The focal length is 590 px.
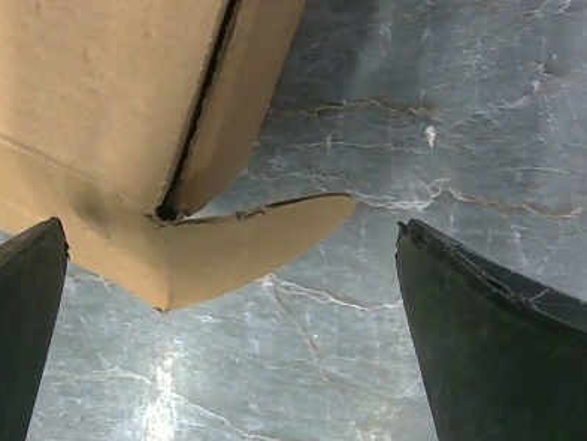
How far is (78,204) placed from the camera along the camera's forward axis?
5.76 inches

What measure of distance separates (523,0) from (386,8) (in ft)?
0.126

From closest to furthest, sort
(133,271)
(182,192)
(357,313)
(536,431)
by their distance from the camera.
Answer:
(536,431) < (182,192) < (133,271) < (357,313)

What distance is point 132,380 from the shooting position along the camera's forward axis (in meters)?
0.251

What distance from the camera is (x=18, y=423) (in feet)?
0.384

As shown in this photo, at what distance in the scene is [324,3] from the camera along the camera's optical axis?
179 millimetres

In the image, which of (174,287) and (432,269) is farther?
(174,287)

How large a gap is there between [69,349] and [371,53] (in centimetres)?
17.8

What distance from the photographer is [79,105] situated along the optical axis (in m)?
0.130

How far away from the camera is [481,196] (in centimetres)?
19.2

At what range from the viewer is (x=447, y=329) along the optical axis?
120mm

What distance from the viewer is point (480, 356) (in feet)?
0.348

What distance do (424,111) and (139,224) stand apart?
97mm

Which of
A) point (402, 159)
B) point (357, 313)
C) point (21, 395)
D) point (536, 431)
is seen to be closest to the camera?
point (536, 431)

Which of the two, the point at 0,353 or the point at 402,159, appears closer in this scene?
the point at 0,353

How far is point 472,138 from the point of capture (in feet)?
0.609

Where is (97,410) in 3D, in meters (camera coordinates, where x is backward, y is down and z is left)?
(-0.262, 0.085, 0.088)

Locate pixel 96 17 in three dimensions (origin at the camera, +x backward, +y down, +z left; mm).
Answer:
(-122, -45, 44)

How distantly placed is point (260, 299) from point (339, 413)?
0.180 ft

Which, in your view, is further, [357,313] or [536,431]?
[357,313]

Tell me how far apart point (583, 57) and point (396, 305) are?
99 millimetres

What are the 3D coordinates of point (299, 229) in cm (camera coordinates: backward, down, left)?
(-16.9, 0.2, -0.1)
